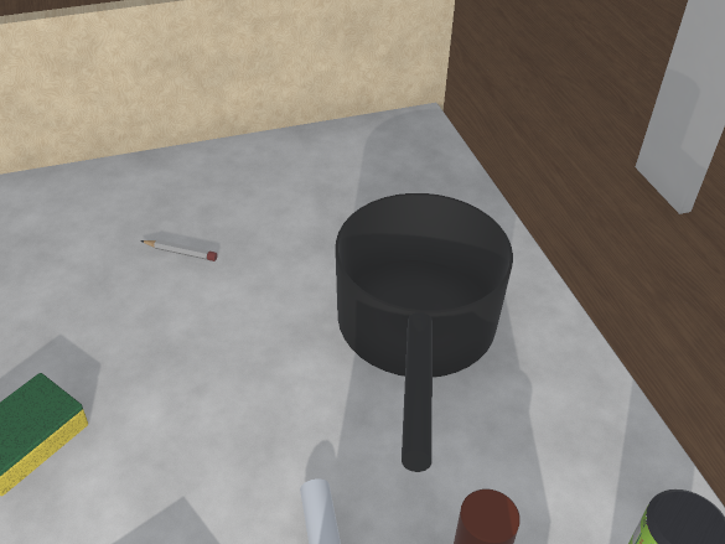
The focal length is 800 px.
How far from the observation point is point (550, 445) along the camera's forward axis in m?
0.730

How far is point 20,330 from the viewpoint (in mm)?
810

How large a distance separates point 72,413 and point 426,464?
32.7 cm

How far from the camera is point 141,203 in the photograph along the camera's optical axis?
0.960m

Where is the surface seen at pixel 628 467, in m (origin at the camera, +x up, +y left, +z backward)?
(-0.171, -0.233, -0.716)

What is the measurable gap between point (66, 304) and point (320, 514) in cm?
37.6

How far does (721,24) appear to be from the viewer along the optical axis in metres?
1.989

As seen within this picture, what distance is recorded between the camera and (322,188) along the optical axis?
988mm

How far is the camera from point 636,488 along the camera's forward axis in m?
0.701

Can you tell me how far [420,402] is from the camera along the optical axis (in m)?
0.617

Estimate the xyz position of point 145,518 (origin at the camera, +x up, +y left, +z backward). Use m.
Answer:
(-0.206, 0.181, -0.666)

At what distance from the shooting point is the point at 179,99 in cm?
100.4

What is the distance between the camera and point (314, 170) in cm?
101.5

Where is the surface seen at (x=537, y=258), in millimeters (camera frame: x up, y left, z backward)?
(15, -195, -907)
